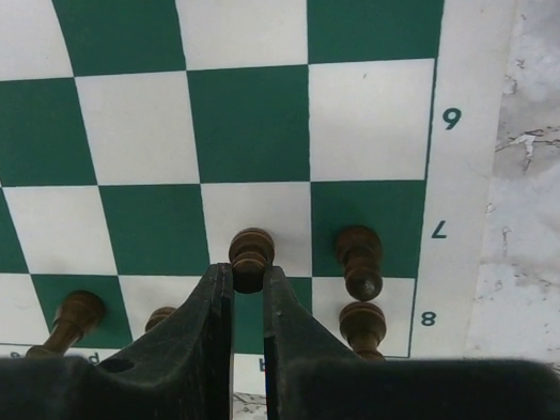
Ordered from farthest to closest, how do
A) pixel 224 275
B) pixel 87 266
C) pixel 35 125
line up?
pixel 87 266 > pixel 35 125 > pixel 224 275

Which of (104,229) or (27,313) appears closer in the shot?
(104,229)

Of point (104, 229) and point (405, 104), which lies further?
point (104, 229)

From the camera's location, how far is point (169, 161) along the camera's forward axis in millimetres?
154

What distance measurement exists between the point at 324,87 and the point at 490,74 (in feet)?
0.155

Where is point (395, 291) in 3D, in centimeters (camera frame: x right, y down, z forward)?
(4.2, 2.9, 16.8)

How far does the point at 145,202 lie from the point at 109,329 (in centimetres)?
6.3

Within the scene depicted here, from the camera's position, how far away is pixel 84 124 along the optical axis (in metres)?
0.151

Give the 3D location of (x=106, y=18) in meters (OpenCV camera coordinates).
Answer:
(-0.052, -0.057, 0.136)

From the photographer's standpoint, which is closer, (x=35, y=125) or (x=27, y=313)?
(x=35, y=125)

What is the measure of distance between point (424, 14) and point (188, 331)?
104mm

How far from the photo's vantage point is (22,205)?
16.7cm

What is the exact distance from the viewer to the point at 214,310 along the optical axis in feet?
0.334

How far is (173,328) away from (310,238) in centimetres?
7.9

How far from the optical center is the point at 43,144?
0.510 ft

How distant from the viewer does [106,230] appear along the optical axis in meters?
0.168

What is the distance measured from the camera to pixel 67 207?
0.542 feet

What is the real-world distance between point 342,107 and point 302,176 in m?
0.026

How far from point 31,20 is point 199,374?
12.7cm

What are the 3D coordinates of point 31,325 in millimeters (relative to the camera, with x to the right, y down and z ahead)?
(-105, 49, 192)

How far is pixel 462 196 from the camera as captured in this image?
0.494 ft

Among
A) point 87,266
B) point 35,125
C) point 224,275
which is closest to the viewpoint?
point 224,275

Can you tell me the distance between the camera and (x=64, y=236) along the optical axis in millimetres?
171
